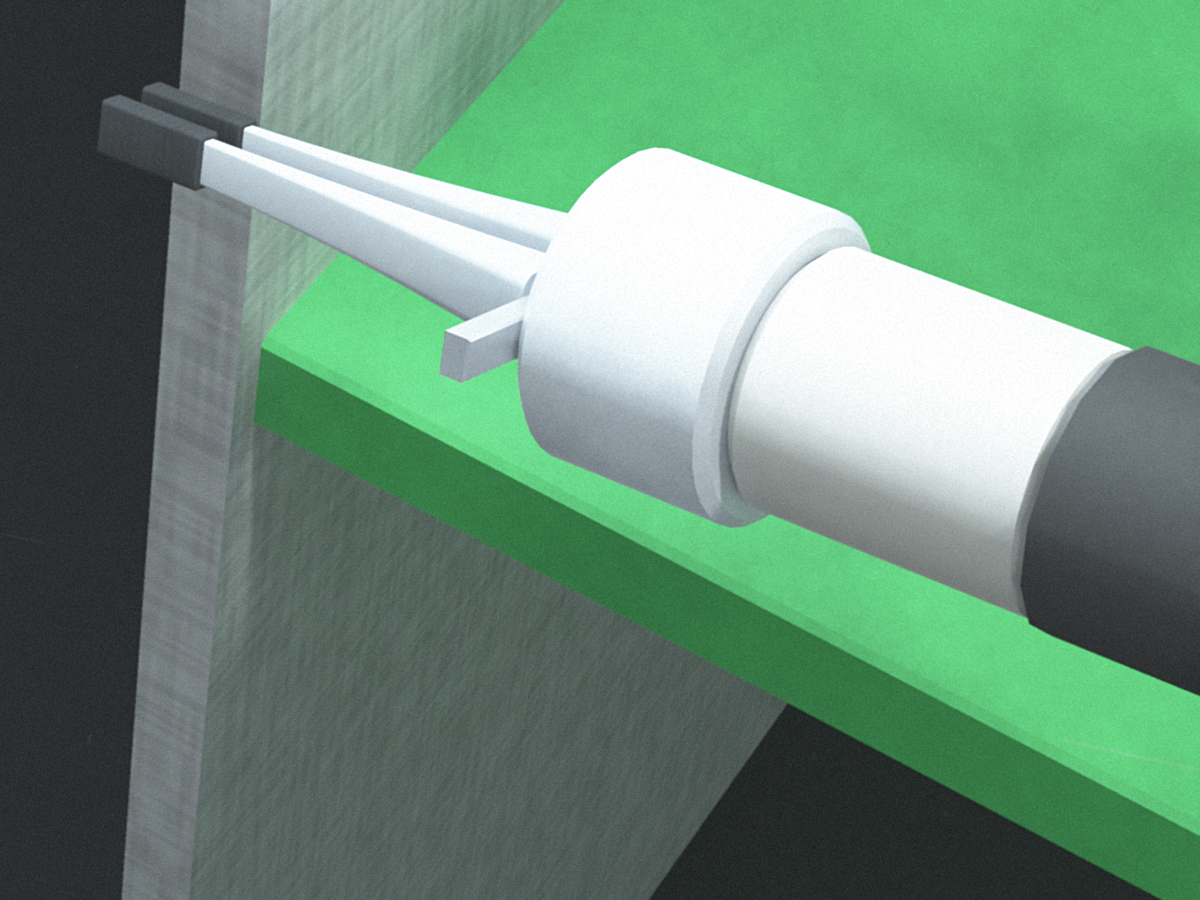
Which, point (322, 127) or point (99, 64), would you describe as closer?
point (322, 127)

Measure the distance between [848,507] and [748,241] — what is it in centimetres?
5.3

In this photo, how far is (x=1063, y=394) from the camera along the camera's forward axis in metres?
0.765

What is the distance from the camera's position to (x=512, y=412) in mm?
971

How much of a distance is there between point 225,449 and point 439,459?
0.054 meters

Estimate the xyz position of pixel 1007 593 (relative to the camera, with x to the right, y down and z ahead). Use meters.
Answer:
(0.073, 0.026, 0.775)

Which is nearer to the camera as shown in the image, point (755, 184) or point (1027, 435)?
point (1027, 435)

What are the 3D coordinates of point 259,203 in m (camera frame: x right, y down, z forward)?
(-0.068, -0.049, 0.863)

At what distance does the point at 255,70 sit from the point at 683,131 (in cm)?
16.3

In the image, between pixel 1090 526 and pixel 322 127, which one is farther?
pixel 322 127

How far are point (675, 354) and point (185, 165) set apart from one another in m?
0.132

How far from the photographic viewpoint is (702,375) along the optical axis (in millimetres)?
788

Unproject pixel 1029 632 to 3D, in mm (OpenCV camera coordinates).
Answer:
(94, 40, 948)

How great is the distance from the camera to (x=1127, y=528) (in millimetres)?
751

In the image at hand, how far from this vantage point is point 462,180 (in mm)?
1016

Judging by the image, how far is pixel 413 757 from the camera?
1.265 m

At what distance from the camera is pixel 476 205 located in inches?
33.55

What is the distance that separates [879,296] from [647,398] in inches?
1.83

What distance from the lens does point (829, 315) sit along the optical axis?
78.7 cm

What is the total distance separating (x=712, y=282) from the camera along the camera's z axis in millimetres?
791

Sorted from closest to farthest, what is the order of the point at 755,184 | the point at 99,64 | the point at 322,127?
1. the point at 755,184
2. the point at 322,127
3. the point at 99,64

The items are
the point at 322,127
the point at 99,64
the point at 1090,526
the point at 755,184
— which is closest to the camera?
the point at 1090,526

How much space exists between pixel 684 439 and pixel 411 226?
0.080m
